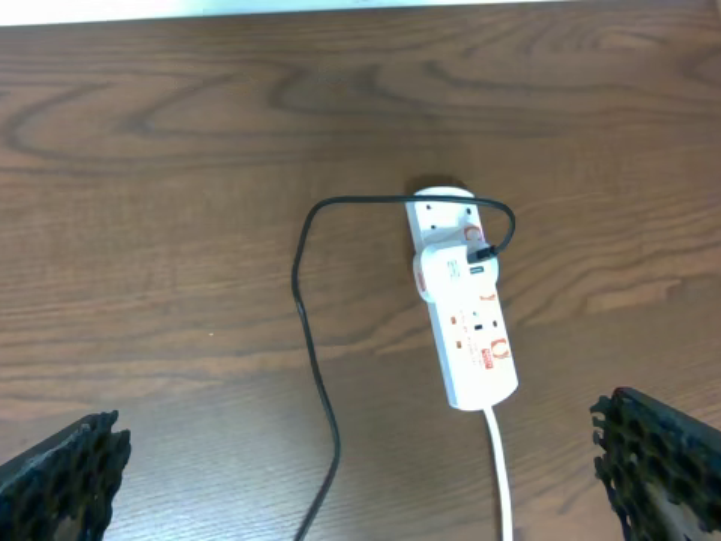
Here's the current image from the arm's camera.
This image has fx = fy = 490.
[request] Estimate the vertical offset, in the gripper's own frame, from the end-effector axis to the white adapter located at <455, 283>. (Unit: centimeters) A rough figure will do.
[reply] 11 down
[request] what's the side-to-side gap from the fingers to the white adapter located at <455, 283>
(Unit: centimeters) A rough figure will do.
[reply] 9 to the right
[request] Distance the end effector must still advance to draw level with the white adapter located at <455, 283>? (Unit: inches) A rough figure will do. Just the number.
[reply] 12
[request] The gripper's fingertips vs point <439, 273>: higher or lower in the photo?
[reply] lower
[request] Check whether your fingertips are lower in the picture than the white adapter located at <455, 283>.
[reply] yes
